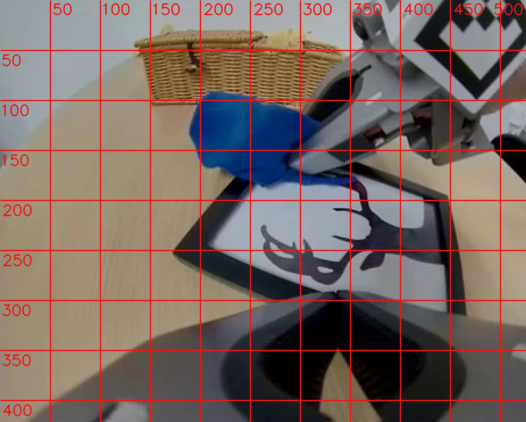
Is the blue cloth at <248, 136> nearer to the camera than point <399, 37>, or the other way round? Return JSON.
{"result": "point <399, 37>"}
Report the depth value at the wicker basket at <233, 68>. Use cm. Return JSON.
{"result_cm": 24.9}
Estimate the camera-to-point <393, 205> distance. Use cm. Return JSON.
{"result_cm": 15.6}
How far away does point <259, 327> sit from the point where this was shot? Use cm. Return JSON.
{"result_cm": 7.1}
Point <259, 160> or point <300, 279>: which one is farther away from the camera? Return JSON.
{"result": "point <259, 160>"}
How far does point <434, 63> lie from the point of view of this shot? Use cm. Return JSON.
{"result_cm": 4.6}
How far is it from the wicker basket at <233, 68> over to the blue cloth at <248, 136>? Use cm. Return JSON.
{"result_cm": 17.9}
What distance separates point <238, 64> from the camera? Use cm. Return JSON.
{"result_cm": 24.4}
